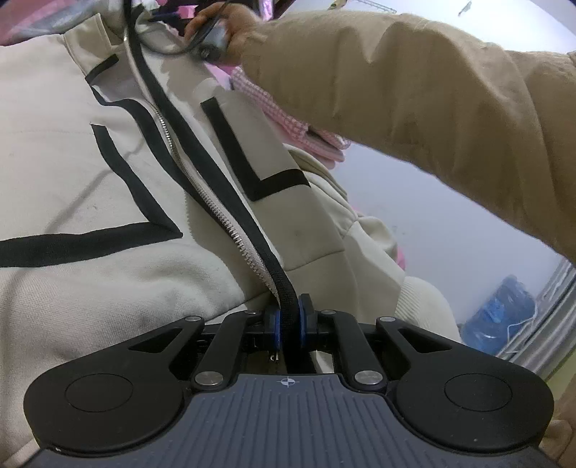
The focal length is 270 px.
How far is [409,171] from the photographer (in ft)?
4.32

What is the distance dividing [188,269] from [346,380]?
0.10m

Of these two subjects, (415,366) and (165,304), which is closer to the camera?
(415,366)

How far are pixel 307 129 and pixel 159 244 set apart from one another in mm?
465

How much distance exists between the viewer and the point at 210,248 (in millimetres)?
149

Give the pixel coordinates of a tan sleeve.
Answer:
[413,100]

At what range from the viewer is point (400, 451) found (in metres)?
0.04

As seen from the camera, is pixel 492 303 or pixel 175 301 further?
pixel 492 303

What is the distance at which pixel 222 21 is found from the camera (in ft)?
0.74

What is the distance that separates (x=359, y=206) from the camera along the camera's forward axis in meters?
1.48

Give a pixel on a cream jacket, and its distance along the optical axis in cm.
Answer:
(72, 179), 10.6 cm

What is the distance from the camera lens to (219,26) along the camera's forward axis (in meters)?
0.23

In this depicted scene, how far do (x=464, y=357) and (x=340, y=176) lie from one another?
153.1cm

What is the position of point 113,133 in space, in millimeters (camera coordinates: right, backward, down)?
(-142, -167, -85)

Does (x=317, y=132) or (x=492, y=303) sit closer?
(x=317, y=132)

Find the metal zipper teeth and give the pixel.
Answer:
[216,207]

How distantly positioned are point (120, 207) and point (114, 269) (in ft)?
0.14

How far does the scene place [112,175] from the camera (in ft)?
0.44

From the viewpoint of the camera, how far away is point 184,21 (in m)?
0.25

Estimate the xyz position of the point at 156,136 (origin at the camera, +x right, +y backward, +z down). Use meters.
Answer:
(-0.113, -0.190, -0.086)

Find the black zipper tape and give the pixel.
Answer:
(218, 182)
